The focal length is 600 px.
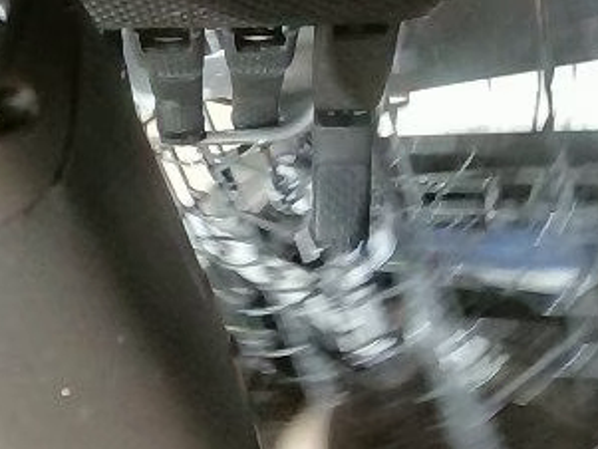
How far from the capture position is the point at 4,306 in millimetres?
57

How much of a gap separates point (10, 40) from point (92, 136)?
1.1 centimetres

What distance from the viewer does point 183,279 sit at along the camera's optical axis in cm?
7.2

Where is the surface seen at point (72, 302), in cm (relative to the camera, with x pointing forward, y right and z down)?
(6.0, -2.4, 0.8)

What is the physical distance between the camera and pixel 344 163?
145 millimetres

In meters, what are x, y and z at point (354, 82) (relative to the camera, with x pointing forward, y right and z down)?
(0.130, 0.011, -0.029)

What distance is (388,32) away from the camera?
0.11m

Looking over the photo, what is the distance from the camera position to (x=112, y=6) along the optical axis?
0.08 m

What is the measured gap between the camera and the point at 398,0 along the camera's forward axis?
80 mm

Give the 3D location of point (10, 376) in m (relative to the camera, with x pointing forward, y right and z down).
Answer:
(0.062, -0.032, 0.017)

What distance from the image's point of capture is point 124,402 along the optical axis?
0.07m

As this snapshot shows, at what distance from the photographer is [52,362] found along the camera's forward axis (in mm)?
63

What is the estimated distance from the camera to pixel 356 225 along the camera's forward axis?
15.2 centimetres
